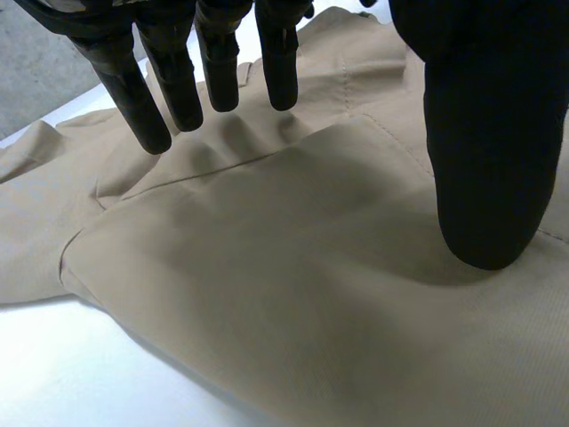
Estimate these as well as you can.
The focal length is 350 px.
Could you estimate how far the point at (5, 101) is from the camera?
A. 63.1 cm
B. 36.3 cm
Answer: A
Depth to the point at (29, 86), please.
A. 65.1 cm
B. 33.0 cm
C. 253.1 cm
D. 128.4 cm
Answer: A
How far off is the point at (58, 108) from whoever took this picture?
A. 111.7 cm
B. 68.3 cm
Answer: B
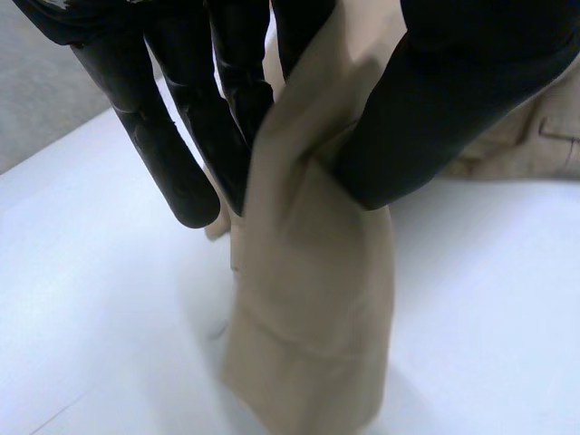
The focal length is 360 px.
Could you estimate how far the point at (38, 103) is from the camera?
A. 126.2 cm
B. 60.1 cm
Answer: B
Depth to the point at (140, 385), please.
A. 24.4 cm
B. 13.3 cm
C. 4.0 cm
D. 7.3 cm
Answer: A
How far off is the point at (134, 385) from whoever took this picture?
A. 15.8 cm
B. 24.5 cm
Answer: B
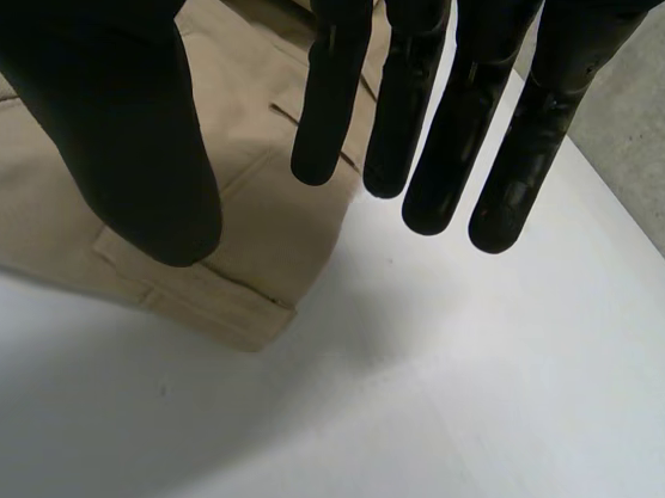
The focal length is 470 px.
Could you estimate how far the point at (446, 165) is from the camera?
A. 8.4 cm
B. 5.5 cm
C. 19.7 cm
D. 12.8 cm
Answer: D
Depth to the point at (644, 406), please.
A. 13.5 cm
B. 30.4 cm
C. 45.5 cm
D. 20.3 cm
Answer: B
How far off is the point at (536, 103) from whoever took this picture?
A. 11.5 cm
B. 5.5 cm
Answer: A
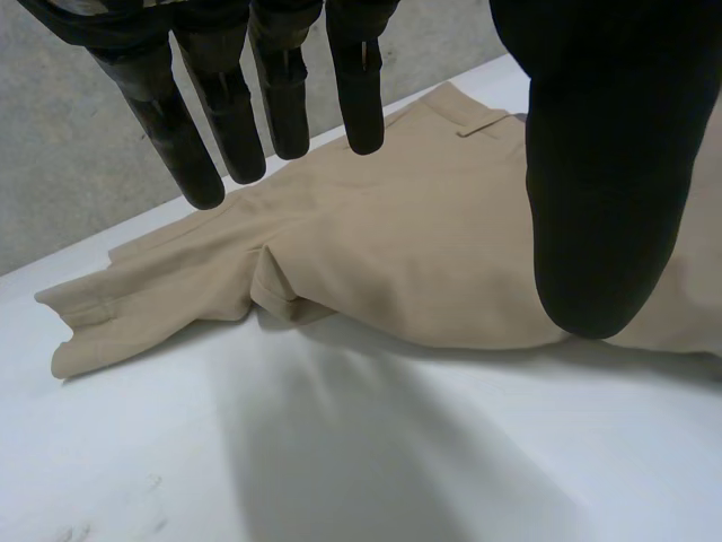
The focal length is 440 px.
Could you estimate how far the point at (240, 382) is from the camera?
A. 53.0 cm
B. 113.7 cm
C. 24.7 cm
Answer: C
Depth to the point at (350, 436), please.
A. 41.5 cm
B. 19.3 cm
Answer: B
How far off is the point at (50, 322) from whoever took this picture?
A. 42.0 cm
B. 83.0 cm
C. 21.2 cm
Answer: A
